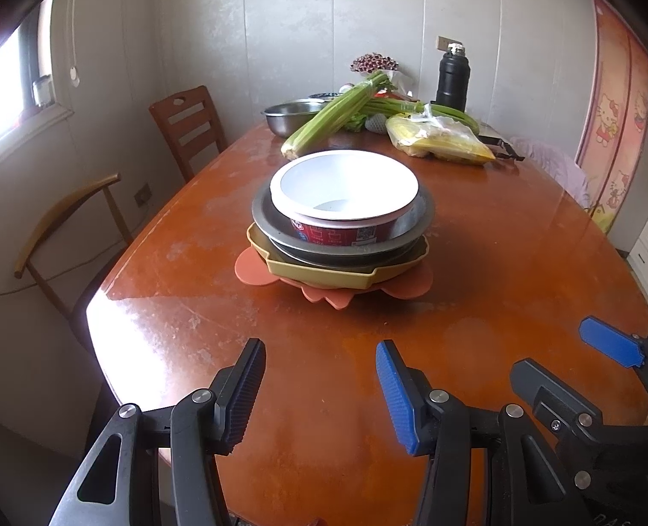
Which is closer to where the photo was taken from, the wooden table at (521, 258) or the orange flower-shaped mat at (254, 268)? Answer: The orange flower-shaped mat.
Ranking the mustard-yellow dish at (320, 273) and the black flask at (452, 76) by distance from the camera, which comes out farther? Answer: The black flask.
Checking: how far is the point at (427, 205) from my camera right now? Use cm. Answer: Approximately 19.4 cm.
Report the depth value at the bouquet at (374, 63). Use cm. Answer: Approximately 81.5 cm.
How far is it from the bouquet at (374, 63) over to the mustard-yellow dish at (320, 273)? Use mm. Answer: Approximately 1048 mm.
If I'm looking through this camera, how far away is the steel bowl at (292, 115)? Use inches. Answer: Approximately 18.9 in.
